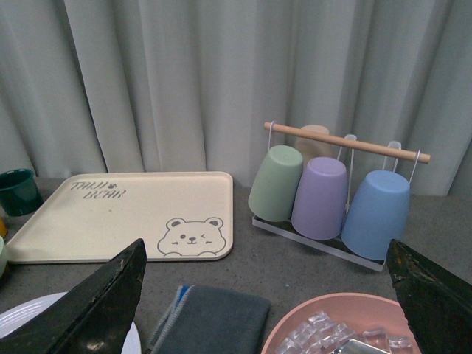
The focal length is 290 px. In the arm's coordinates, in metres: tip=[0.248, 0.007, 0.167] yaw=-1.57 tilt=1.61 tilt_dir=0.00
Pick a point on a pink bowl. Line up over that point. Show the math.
Pink bowl: at (363, 311)
Where the gripper would land: below the picture
Offset right in the picture ≈ 0.117 m
Offset up in the picture ≈ 0.125 m
Picture right, in the arm's axes = (cos(yaw), sin(yaw)) = (cos(-1.57), sin(-1.57)) = (0.001, -1.000)
Picture up, in the arm's axes = (-sin(yaw), cos(yaw)) = (1.000, 0.001)
Move = offset right × picture right + offset up × picture up = 0.117 × (0.001, -1.000) + 0.125 × (1.000, 0.001) = (0.125, -0.117) m
Goal = tip + move = (0.248, 0.007) + (0.125, -0.117) = (0.373, -0.110) m
Distance to move = √(0.125² + (-0.117)²) = 0.171 m
Already lined up (within 0.02 m)? 0.171 ≥ 0.02, so no
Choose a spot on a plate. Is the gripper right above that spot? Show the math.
Plate: at (15, 317)
Where the gripper would land: below the picture
Offset right in the picture ≈ -0.283 m
Offset up in the picture ≈ 0.157 m
Picture right, in the arm's axes = (cos(yaw), sin(yaw)) = (cos(-1.57), sin(-1.57)) = (0.001, -1.000)
Picture up, in the arm's axes = (-sin(yaw), cos(yaw)) = (1.000, 0.001)
Move = offset right × picture right + offset up × picture up = -0.283 × (0.001, -1.000) + 0.157 × (1.000, 0.001) = (0.157, 0.283) m
Goal = tip + move = (0.248, 0.007) + (0.157, 0.283) = (0.405, 0.290) m
Distance to move = √(0.157² + 0.283²) = 0.324 m
Lined up (within 0.02 m)? 0.324 ≥ 0.02, so no
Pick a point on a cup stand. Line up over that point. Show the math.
Cup stand: at (333, 246)
Where the gripper would land: below the picture
Offset right in the picture ≈ 0.141 m
Offset up in the picture ≈ 0.291 m
Picture right, in the arm's axes = (cos(yaw), sin(yaw)) = (cos(-1.57), sin(-1.57)) = (0.001, -1.000)
Picture up, in the arm's axes = (-sin(yaw), cos(yaw)) = (1.000, 0.001)
Move = offset right × picture right + offset up × picture up = 0.141 × (0.001, -1.000) + 0.291 × (1.000, 0.001) = (0.291, -0.141) m
Goal = tip + move = (0.248, 0.007) + (0.291, -0.141) = (0.539, -0.134) m
Distance to move = √(0.291² + (-0.141)²) = 0.323 m
Already lined up (within 0.02 m)? 0.323 ≥ 0.02, so no
